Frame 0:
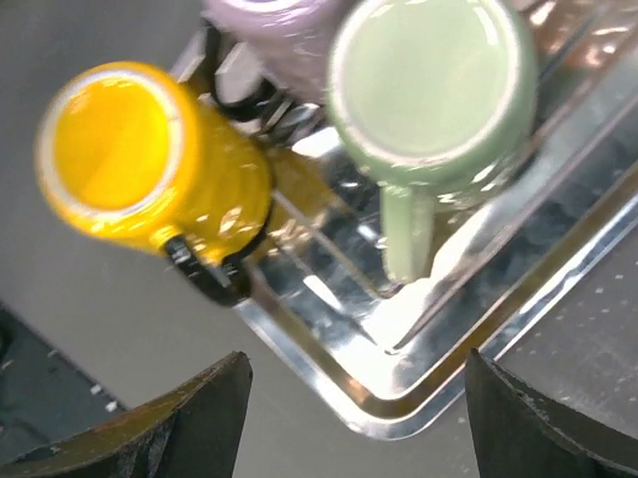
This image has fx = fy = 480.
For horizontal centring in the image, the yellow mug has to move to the right.
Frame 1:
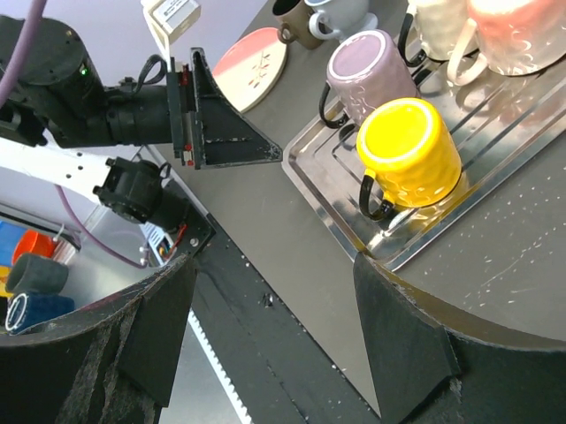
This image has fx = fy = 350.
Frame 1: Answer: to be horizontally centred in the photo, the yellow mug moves left.
